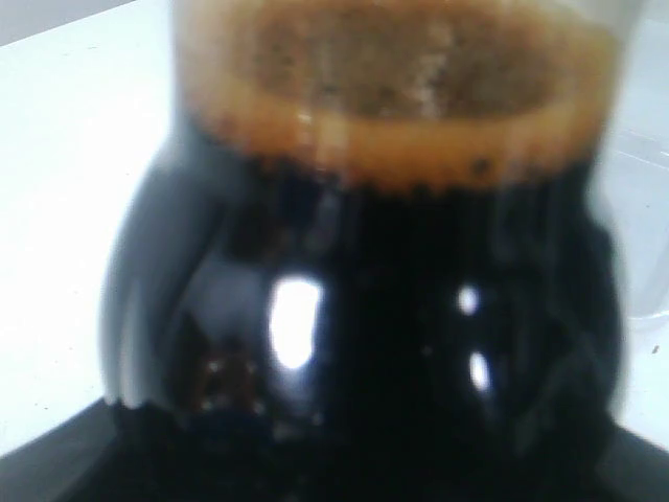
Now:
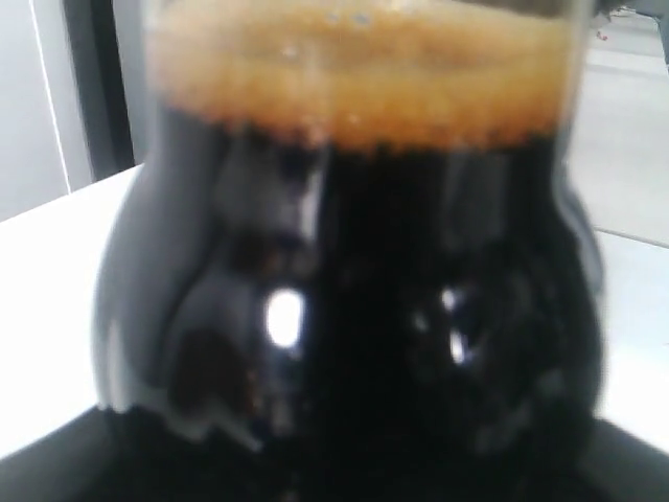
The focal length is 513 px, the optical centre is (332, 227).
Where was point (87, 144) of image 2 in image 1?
out of view
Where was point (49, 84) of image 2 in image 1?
out of view
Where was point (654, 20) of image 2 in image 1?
out of view
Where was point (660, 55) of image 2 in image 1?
out of view
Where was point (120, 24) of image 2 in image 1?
out of view
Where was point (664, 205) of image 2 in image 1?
out of view
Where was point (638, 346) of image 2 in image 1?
out of view
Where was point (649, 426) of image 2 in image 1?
out of view
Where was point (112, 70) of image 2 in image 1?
out of view
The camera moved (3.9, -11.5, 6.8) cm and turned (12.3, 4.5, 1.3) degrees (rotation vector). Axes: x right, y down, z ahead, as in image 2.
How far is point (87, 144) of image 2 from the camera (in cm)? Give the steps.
Same point in image 1: out of view, so can't triangulate
Estimated depth ≈ 109.1 cm
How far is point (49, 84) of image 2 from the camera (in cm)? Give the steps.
Same point in image 1: out of view, so can't triangulate
Estimated depth ≈ 99.1 cm
